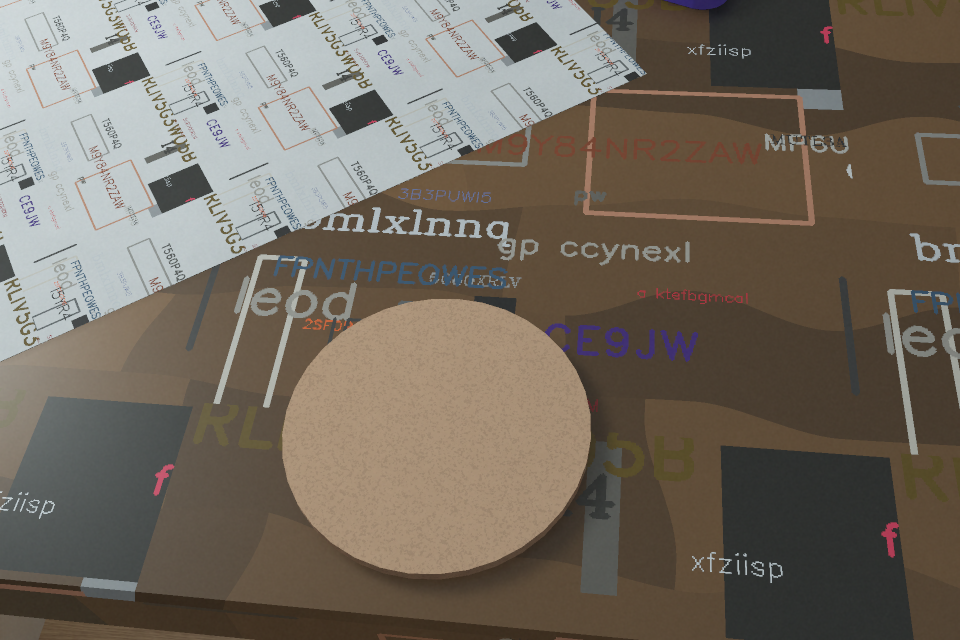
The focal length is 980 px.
excess range of the surface at (659, 245) relative to the surface at (473, 493): 5.0 centimeters.
the coaster at (437, 438) depth (from camera): 27.8 centimeters.
measured depth of the surface at (903, 161): 33.2 centimeters.
camera depth of the surface at (948, 411): 27.8 centimeters.
